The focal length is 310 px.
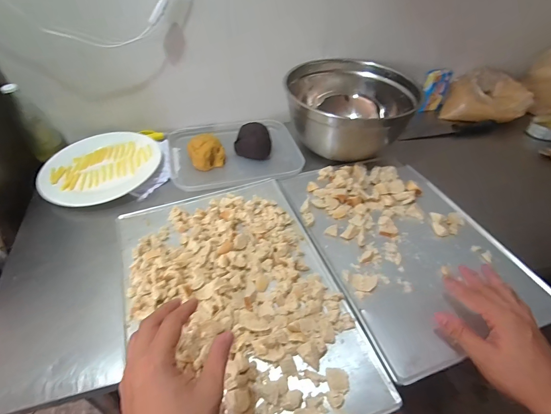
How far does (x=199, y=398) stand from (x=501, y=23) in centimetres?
165.7

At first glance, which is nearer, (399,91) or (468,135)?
(399,91)

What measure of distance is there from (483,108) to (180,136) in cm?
86.7

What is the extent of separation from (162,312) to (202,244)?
0.21m

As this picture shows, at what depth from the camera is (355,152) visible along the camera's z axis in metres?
0.71

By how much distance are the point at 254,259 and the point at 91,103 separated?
0.58 meters

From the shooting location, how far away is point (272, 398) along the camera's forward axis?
0.37 metres

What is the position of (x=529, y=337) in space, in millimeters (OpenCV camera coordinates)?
(289, 149, 355)

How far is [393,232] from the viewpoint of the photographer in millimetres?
587

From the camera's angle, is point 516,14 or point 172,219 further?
point 516,14

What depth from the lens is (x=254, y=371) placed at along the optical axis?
404mm

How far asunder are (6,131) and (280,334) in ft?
2.24

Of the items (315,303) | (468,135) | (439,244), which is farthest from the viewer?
(468,135)

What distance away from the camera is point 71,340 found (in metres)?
0.53

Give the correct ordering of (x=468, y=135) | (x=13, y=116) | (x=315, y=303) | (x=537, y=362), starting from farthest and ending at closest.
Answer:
(x=468, y=135)
(x=13, y=116)
(x=315, y=303)
(x=537, y=362)

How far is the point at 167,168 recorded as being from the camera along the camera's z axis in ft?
2.28

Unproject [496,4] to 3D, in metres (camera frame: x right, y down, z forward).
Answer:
(0.865, -0.792, 1.227)

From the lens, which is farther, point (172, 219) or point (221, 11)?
point (221, 11)

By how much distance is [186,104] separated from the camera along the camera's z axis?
0.78 metres

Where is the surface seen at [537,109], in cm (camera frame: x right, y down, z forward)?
(81.4, -30.2, 97.5)

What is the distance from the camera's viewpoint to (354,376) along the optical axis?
16.25 inches

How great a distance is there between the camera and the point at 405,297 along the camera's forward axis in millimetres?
492

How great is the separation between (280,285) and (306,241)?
11.0 cm
